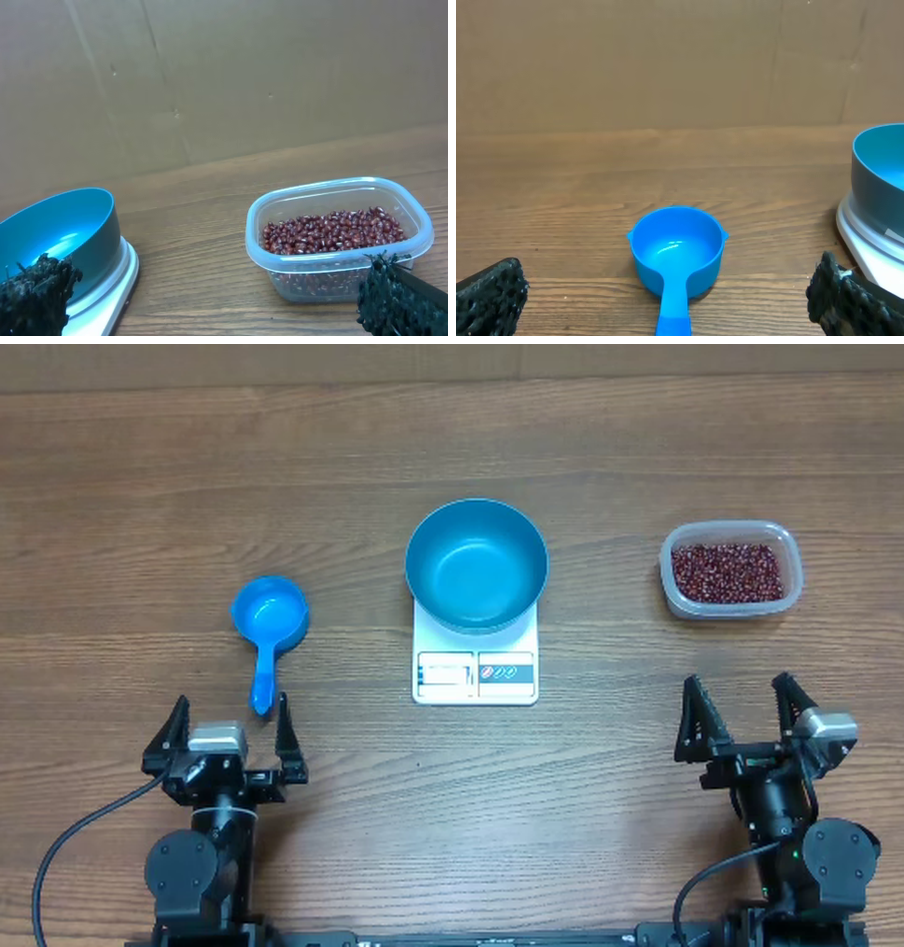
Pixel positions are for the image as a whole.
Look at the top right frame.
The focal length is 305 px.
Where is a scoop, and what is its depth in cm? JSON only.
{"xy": [677, 251], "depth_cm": 31.6}
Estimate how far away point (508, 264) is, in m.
0.088
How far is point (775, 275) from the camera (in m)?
0.293
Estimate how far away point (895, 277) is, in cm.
25.9
